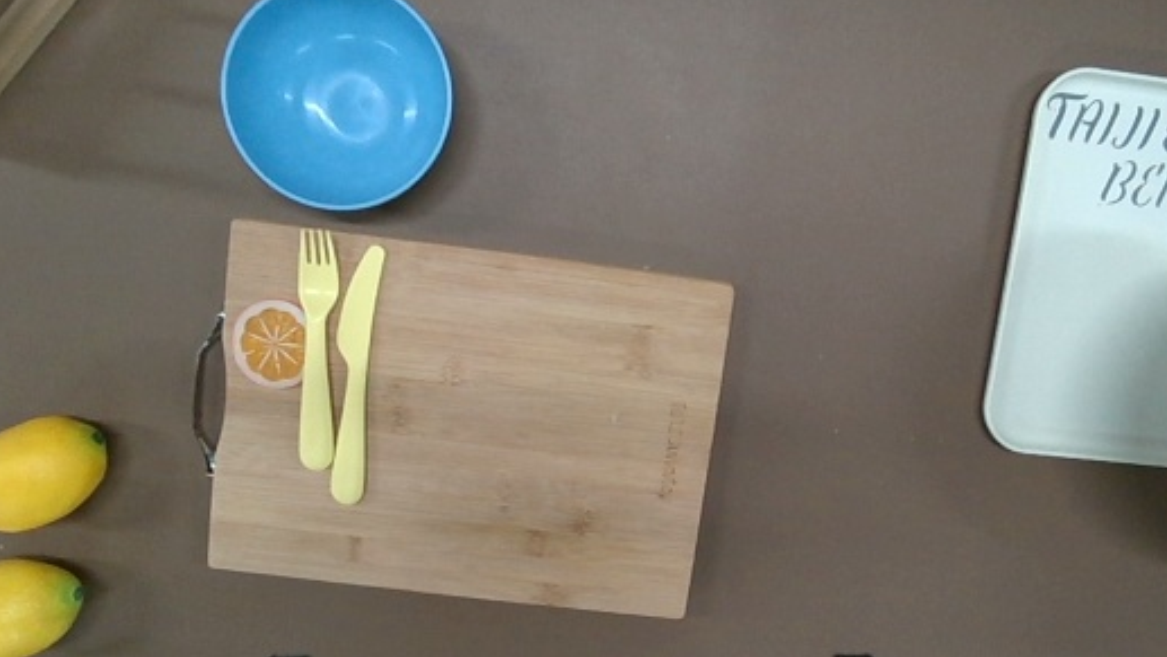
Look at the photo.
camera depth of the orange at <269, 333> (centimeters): 57
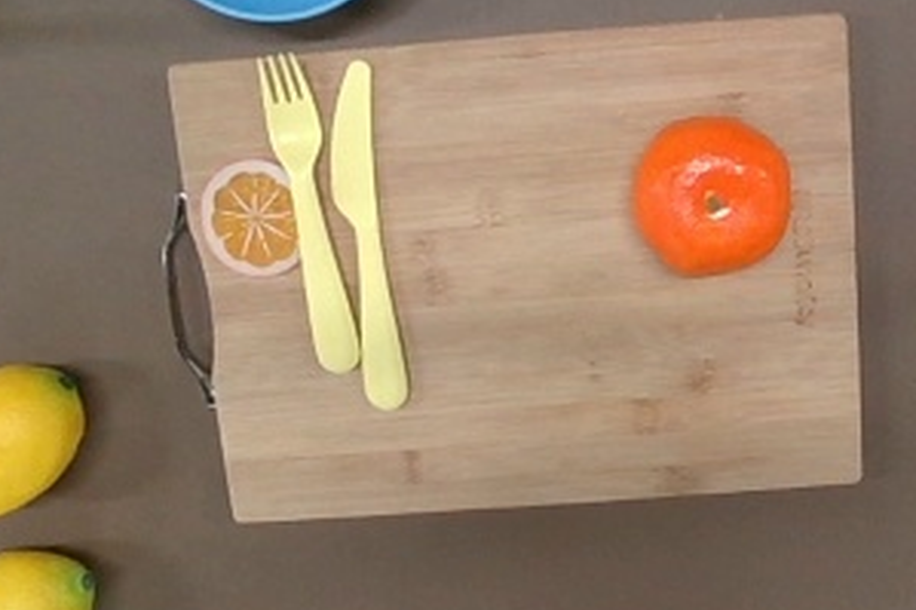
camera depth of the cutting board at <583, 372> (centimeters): 61
